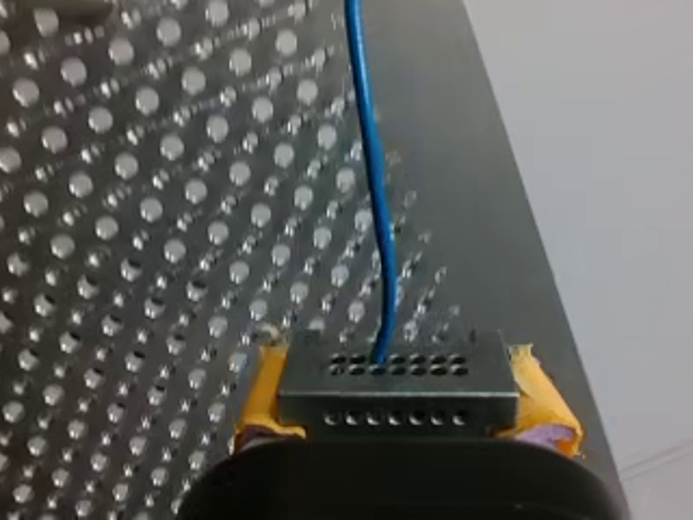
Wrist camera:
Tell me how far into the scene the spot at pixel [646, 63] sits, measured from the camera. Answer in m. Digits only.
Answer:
0.282
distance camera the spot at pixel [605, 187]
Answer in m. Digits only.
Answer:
0.298
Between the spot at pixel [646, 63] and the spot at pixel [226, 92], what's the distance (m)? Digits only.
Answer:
0.181
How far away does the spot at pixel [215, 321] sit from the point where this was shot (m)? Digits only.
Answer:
0.298
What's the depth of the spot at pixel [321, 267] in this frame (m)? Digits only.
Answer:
0.294
